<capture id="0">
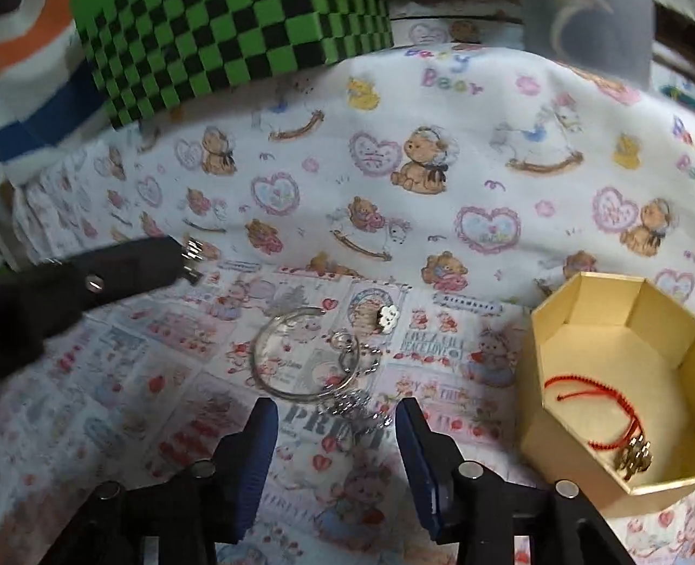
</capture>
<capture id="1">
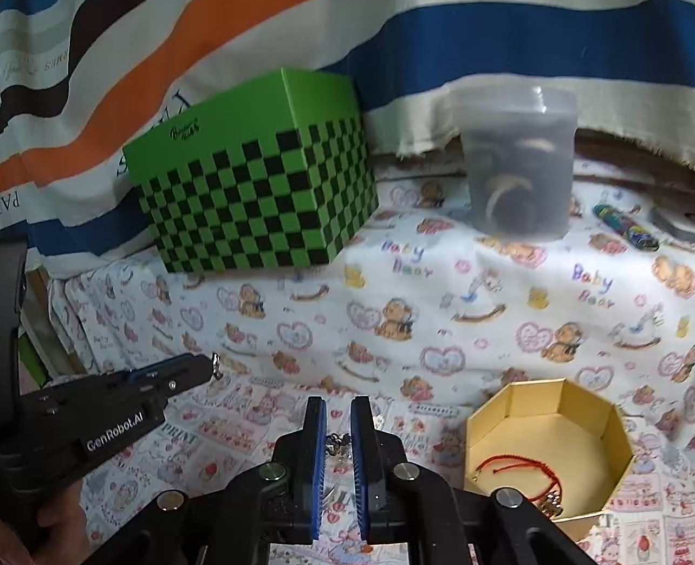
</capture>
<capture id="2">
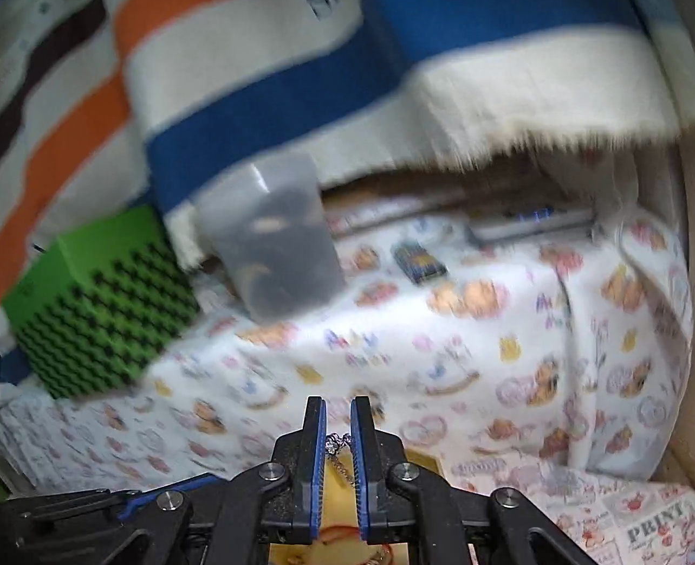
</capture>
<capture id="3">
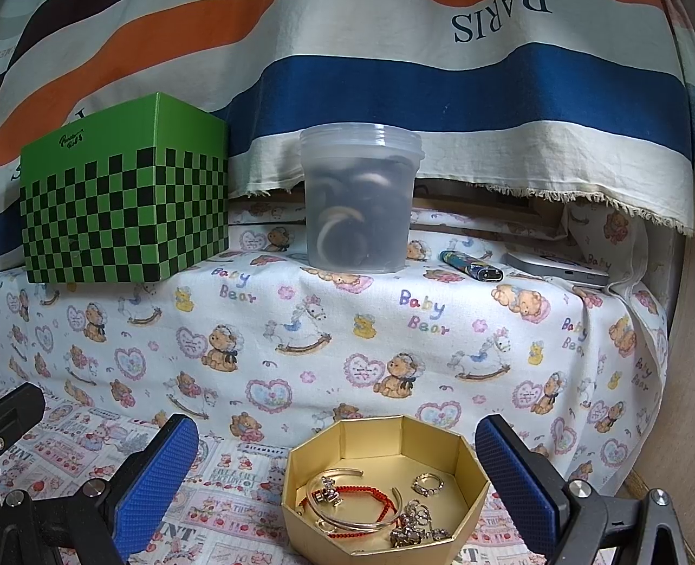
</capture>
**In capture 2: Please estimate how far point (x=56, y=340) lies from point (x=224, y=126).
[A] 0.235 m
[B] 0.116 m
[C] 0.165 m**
[A] 0.235 m

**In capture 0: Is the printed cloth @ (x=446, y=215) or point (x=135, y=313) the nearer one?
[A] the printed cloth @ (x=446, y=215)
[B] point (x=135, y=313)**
[A] the printed cloth @ (x=446, y=215)

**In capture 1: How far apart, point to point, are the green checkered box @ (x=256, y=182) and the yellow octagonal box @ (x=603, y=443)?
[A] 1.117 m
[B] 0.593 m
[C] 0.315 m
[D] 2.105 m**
[C] 0.315 m

